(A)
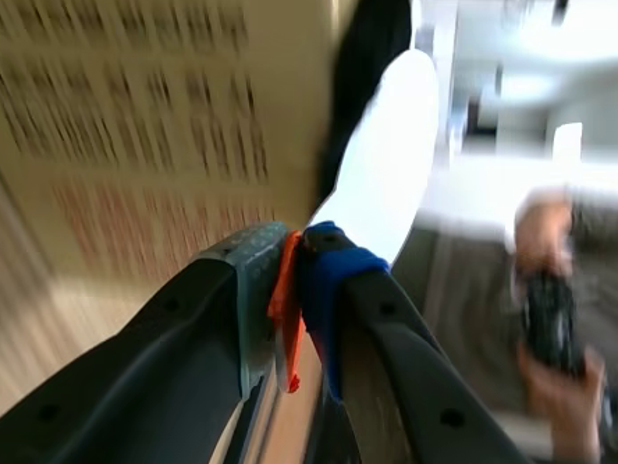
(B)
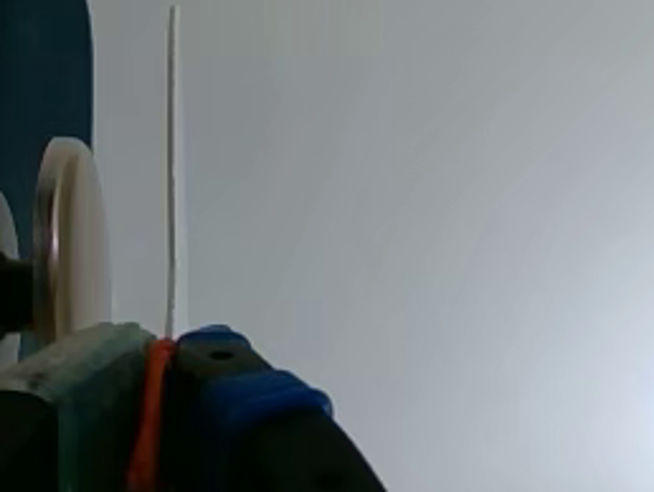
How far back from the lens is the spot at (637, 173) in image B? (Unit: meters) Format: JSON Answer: {"answer_m": 1.377}
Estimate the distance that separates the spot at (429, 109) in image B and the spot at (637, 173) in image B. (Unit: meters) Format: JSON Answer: {"answer_m": 0.311}
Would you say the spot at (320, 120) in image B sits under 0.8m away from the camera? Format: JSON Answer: {"answer": false}
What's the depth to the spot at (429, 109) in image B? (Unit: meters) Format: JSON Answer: {"answer_m": 1.286}
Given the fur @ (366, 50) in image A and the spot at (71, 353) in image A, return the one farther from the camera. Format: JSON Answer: {"answer": "spot at (71, 353) in image A"}
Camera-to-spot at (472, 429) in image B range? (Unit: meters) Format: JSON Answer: {"answer_m": 1.856}
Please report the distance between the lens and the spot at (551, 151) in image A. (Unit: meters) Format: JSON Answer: {"answer_m": 2.404}
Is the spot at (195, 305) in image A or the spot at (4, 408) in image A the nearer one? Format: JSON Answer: {"answer": "spot at (195, 305) in image A"}
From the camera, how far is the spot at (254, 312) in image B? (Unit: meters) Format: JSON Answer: {"answer_m": 1.591}
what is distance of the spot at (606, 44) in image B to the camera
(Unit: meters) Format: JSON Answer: {"answer_m": 1.217}
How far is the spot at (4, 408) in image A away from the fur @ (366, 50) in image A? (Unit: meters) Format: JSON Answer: {"answer_m": 0.165}
